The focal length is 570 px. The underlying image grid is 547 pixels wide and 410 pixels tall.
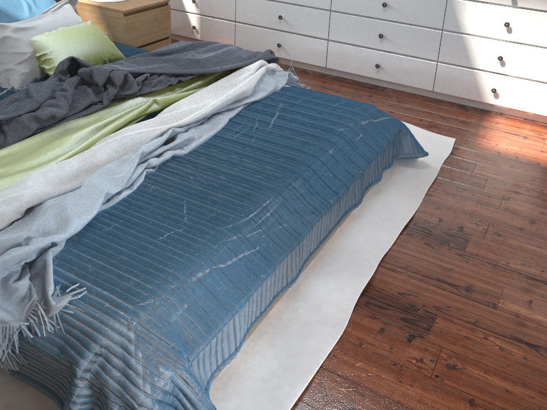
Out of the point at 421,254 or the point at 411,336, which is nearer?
the point at 411,336

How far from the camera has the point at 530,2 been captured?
311 centimetres

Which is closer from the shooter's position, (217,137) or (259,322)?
(259,322)

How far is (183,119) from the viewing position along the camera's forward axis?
2348 mm

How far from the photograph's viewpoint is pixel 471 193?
2.71 m

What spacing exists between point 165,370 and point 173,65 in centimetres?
167

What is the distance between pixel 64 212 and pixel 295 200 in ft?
2.57

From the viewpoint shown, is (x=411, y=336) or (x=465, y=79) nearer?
(x=411, y=336)

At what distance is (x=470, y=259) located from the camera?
7.50 ft

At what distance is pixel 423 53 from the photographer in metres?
3.58

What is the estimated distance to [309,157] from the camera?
2308 millimetres

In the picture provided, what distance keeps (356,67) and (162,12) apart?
1368mm

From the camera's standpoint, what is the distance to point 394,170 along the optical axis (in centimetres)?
283

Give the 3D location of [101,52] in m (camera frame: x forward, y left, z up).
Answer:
(3.00, 0.92, 0.81)

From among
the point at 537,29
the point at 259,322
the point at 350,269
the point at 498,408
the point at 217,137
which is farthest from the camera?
the point at 537,29

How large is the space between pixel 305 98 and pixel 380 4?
1.19 meters

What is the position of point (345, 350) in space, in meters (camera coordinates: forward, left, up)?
(1.88, -0.22, -0.44)

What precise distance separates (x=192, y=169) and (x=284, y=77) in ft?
3.34

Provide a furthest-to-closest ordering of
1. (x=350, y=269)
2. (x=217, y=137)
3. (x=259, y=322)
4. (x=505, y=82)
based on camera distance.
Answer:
(x=505, y=82) > (x=217, y=137) > (x=350, y=269) > (x=259, y=322)

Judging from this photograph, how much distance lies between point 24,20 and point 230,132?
1422mm

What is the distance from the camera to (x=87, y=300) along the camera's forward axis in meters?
1.59

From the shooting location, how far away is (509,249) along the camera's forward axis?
2.35 m

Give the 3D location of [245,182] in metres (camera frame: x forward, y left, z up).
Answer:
(2.11, 0.10, 0.08)
